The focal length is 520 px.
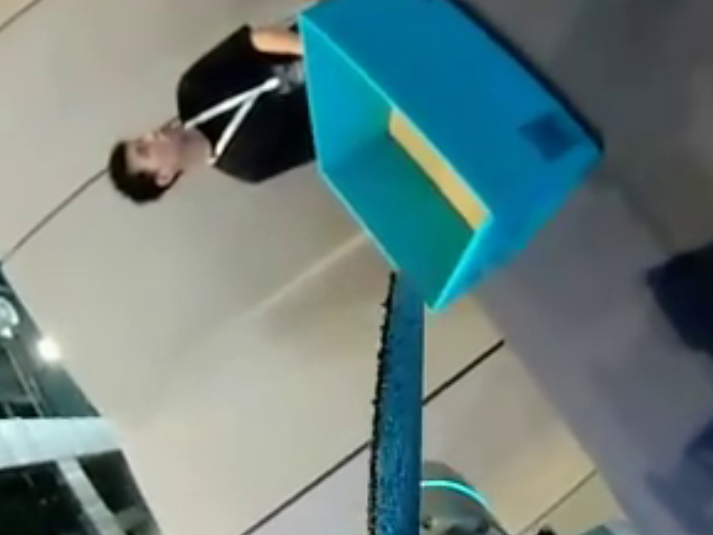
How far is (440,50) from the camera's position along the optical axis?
47.5cm

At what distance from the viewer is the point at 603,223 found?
0.509 m

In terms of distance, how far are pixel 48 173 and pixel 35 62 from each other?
47.9 centimetres

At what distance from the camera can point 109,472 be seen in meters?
5.418

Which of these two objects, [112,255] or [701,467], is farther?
[112,255]

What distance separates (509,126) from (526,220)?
114mm

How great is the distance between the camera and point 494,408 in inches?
68.58

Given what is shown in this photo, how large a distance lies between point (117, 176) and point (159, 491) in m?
1.092

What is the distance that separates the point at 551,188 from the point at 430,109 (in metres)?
0.133

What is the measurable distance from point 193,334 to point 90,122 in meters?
0.939

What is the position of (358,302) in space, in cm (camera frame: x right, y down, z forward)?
(0.9, 12.6, 189.8)

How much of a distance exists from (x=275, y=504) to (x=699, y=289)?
5.007ft

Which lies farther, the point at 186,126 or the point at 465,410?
the point at 465,410

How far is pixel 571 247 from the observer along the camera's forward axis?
0.594m

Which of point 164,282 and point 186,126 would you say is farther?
point 164,282

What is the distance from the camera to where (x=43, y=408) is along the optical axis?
540.4 cm

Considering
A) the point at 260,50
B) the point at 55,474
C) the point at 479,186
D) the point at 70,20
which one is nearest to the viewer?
the point at 479,186

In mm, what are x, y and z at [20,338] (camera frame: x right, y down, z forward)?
(-4075, 624, 5326)

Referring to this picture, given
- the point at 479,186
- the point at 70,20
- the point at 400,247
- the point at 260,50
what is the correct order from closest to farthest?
1. the point at 479,186
2. the point at 400,247
3. the point at 260,50
4. the point at 70,20

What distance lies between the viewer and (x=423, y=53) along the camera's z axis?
474 mm

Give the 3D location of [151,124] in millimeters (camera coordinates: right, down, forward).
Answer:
(-781, -579, 1851)

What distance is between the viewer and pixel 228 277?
75.45 inches

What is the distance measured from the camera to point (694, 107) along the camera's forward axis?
32.0 centimetres
